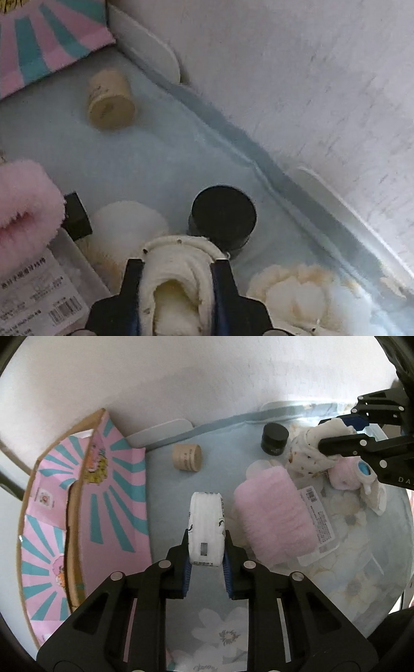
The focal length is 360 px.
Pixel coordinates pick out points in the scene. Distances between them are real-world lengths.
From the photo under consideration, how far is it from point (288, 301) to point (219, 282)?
0.328 ft

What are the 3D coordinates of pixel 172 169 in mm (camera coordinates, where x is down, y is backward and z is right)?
(1, -219, -21)

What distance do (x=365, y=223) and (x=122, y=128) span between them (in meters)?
0.168

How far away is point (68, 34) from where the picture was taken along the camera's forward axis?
0.847ft

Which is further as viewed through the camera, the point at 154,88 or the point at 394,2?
the point at 154,88

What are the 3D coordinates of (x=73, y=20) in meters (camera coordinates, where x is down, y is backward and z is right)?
(-0.119, -0.253, -0.104)

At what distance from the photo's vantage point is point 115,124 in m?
0.235

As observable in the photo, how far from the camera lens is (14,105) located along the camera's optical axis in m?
0.239

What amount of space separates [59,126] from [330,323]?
8.38 inches

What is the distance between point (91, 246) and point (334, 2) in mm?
180

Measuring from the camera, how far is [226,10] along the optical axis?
0.665ft

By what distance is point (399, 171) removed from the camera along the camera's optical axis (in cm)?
17.0

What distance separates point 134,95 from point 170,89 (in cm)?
2.8

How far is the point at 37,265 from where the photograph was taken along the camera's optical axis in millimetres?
157

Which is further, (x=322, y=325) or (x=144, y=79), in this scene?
(x=144, y=79)

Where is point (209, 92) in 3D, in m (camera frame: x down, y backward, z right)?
(-0.054, -0.249, 0.003)

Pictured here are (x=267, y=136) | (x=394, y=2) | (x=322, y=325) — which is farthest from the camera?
(x=267, y=136)

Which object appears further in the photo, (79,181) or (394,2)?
(79,181)

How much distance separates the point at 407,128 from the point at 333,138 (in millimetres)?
44

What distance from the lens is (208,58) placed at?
233 millimetres

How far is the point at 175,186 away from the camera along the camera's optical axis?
212 millimetres

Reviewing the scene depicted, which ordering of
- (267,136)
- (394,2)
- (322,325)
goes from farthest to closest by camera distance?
(267,136) > (322,325) > (394,2)

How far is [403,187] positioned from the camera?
0.566ft
